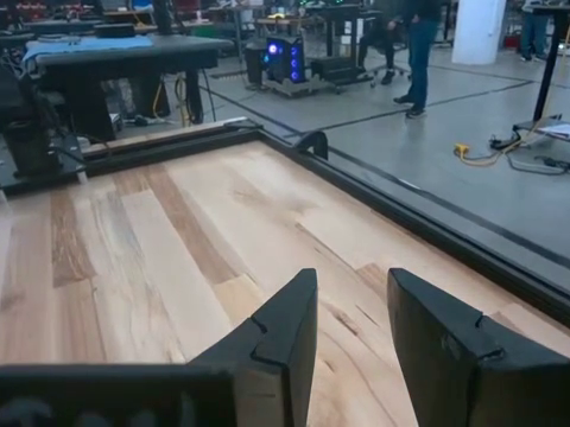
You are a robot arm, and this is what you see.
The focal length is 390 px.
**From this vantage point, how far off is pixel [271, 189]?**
55.7 cm

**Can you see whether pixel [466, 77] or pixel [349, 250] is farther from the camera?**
Pixel [466, 77]

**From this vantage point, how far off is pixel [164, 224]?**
48.9 cm

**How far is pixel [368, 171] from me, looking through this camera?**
263.6 cm

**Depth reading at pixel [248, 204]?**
52.1 cm

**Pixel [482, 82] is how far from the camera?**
456.2 cm

